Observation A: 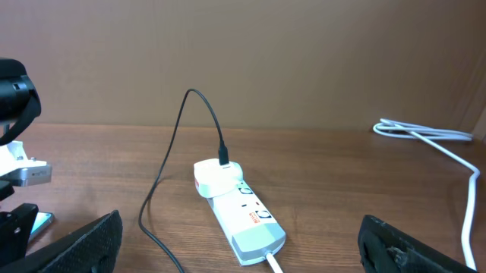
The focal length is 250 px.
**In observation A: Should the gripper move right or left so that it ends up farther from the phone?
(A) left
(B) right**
B

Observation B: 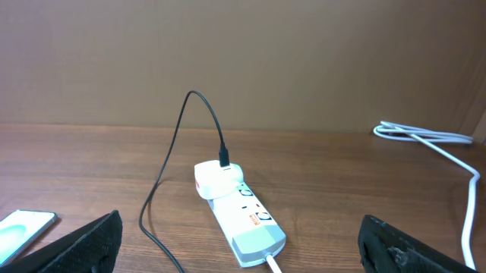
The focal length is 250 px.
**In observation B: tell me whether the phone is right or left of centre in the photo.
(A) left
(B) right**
A

